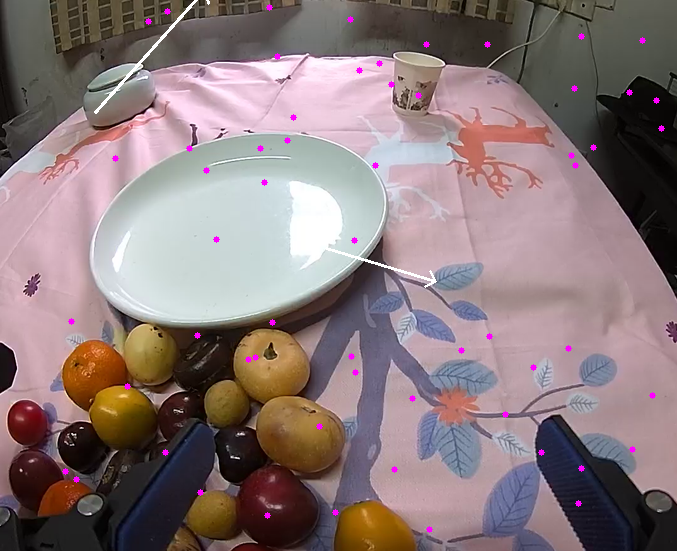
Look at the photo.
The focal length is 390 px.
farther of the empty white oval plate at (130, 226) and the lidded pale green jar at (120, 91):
lidded pale green jar
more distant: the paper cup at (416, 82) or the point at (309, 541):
paper cup at (416, 82)
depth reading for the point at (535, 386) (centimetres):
21.8
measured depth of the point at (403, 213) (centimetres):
35.2
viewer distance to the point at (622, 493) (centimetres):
5.6
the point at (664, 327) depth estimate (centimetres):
24.2
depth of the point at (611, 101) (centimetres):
95.6
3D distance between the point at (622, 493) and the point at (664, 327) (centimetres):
28.6
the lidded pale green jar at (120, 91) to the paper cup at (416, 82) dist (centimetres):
48.1
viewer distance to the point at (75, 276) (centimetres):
30.5
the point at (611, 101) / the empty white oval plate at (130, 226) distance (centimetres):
136.4
